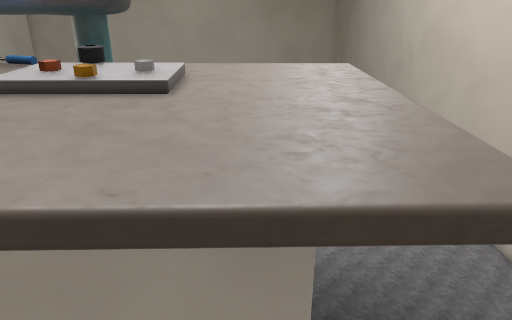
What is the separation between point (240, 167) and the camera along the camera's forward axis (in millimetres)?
376

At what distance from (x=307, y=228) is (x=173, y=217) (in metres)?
0.11

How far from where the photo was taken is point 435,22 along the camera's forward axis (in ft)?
6.55

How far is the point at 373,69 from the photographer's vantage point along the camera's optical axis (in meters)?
2.97

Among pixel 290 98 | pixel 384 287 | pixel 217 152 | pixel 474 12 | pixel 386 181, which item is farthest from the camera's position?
pixel 474 12

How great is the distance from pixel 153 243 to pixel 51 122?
0.30 m

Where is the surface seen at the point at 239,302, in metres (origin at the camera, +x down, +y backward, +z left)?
(0.180, -0.485, 0.021)

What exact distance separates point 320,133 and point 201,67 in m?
0.56

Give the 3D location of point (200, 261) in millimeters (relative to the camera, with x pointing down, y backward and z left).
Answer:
(121, -460, 66)

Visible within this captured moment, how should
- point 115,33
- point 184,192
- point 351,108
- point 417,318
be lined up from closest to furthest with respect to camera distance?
point 184,192 → point 351,108 → point 417,318 → point 115,33

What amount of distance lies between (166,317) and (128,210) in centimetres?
25.0

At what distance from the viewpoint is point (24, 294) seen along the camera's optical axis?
47.2 cm

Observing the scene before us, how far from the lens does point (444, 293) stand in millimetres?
1276

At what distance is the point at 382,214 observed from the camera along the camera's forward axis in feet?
1.00

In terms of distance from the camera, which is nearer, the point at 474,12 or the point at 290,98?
the point at 290,98

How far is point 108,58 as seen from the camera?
1.27 metres

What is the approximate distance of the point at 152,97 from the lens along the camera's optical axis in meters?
0.65

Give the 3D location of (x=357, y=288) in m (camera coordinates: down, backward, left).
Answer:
(0.433, -1.297, -0.342)

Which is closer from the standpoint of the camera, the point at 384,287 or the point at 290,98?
the point at 290,98

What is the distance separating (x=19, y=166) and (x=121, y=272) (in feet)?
0.56

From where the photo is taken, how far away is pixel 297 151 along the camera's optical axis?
1.368 ft

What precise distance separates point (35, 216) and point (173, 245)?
0.11 m
